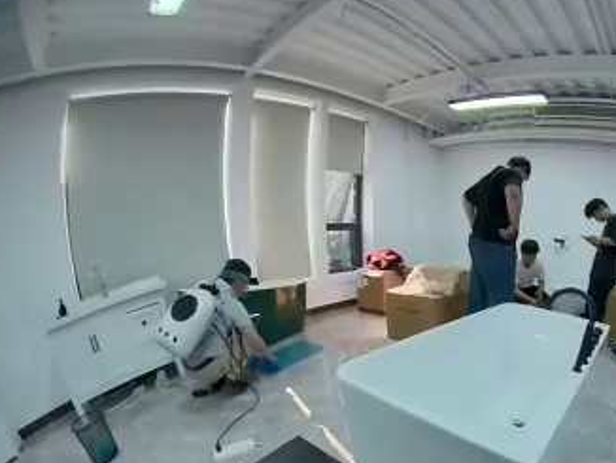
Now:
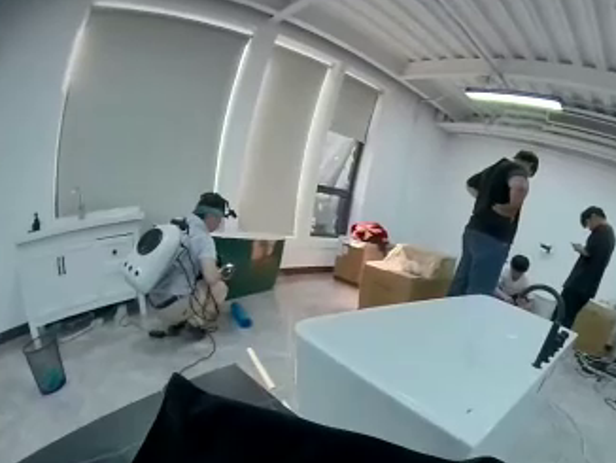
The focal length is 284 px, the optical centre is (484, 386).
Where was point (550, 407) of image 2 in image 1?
[594, 403]
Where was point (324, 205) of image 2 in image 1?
[336, 241]
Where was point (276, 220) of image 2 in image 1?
[293, 264]
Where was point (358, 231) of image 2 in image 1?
[373, 261]
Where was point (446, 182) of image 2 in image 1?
[449, 195]
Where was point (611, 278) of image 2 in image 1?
out of view
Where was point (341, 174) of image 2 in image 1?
[346, 209]
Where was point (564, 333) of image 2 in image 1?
[597, 330]
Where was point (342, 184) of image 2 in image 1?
[350, 218]
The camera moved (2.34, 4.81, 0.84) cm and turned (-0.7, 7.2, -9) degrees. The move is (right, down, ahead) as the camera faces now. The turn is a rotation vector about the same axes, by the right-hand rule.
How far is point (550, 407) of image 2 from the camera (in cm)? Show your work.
Match in image 1: (594, 403)
Lens distortion: small
With the camera's turn undone = (594, 403) rotated by (0.7, -7.2, 9) degrees = (551, 413)
Disparity in y = 413 - 407 = 6 px, too small to triangulate
Estimated depth ~ 216.6 cm
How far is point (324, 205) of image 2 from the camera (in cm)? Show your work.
Match in image 1: (336, 241)
Lens distortion: too large to triangulate
Estimated depth ~ 319.4 cm
